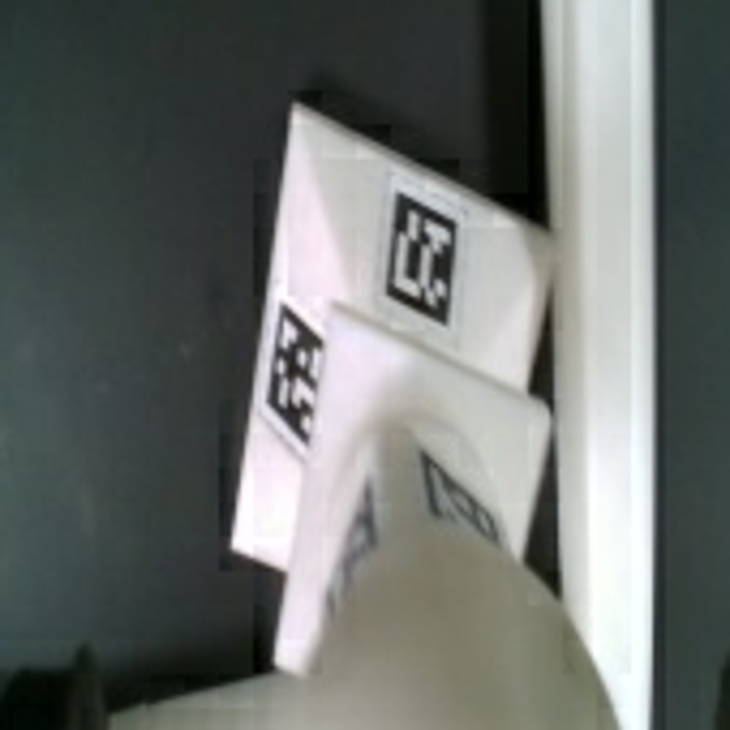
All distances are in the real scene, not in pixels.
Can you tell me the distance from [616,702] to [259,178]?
150 millimetres

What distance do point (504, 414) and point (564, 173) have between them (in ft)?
0.183

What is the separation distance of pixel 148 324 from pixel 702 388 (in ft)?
0.617

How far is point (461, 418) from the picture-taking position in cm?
16.5

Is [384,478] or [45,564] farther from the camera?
[45,564]

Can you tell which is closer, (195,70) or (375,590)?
(375,590)

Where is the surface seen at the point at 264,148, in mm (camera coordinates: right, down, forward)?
(-32, -38, 213)

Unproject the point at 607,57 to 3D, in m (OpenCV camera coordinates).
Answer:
(0.065, -0.046, 0.181)

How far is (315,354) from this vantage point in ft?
0.686

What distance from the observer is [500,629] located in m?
0.102

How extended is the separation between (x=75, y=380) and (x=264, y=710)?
0.289ft

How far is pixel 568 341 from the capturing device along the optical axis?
20.7 cm

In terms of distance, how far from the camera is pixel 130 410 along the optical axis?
0.744 feet

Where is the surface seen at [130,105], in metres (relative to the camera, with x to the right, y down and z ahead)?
(-0.072, -0.045, 0.208)

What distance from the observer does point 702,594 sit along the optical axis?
251 mm

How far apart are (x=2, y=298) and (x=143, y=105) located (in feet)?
0.194

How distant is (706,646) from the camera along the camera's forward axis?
256 millimetres

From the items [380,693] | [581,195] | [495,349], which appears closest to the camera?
[380,693]

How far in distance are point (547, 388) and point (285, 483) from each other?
9.0cm

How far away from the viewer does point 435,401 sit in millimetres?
164

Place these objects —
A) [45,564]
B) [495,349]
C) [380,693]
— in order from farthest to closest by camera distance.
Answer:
[45,564] > [495,349] > [380,693]

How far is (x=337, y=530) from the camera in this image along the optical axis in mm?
164
